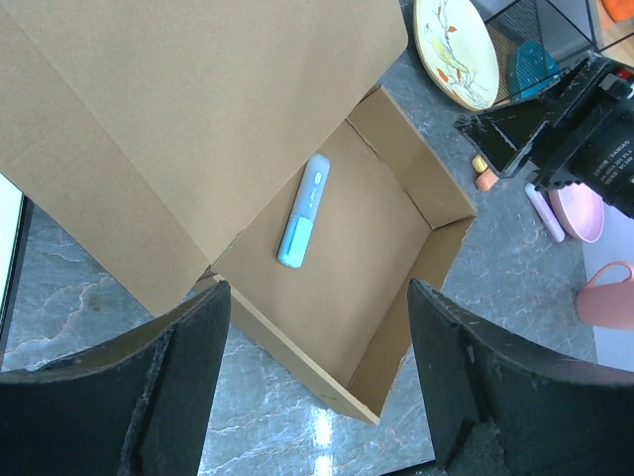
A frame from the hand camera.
Laterally, the box seen at (161,128) lies away from the gripper tips by 91mm left.
From the lens, the box seen at (161,128) is about 224mm away.
